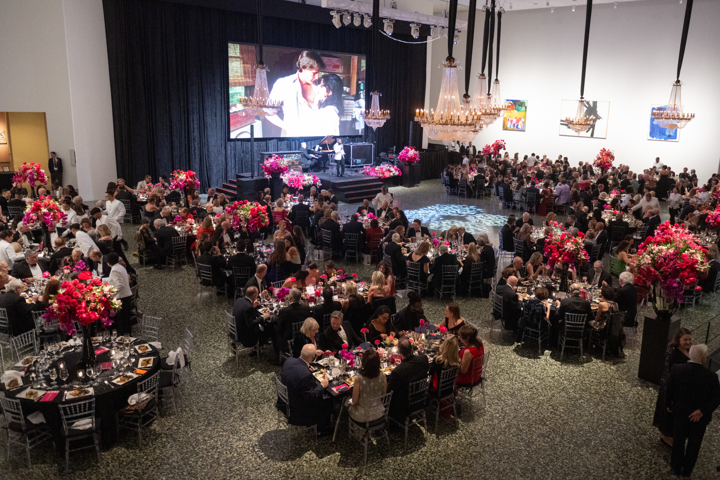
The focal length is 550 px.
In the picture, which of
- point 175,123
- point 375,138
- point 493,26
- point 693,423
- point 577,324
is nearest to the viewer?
point 693,423

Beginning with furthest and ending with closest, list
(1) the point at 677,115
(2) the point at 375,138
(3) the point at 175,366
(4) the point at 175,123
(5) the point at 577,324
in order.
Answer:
(2) the point at 375,138
(4) the point at 175,123
(1) the point at 677,115
(5) the point at 577,324
(3) the point at 175,366

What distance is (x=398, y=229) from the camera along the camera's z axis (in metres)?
10.9

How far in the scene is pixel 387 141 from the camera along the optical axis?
80.7 ft

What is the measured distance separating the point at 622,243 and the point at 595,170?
11.8 metres

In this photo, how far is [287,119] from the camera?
20.2 metres

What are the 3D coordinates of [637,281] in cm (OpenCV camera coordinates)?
(365, 55, 719)

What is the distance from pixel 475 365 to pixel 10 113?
1795 centimetres

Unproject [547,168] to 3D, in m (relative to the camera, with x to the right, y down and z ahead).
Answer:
(6.78, -2.57, 19.77)

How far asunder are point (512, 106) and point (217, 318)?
19638 millimetres

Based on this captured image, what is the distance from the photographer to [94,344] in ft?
21.1

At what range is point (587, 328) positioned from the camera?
788cm

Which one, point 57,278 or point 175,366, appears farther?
point 57,278

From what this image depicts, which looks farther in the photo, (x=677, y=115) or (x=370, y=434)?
(x=677, y=115)

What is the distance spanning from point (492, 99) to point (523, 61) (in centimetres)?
404

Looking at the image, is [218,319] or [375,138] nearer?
[218,319]

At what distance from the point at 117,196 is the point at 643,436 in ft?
41.5

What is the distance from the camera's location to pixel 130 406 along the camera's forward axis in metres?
5.84

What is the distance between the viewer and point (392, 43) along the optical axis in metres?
23.6

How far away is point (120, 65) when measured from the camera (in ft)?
54.2

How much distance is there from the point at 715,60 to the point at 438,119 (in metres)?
15.9

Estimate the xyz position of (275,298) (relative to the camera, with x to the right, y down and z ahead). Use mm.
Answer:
(-1244, 862, 8023)

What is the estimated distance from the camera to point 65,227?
37.1 feet
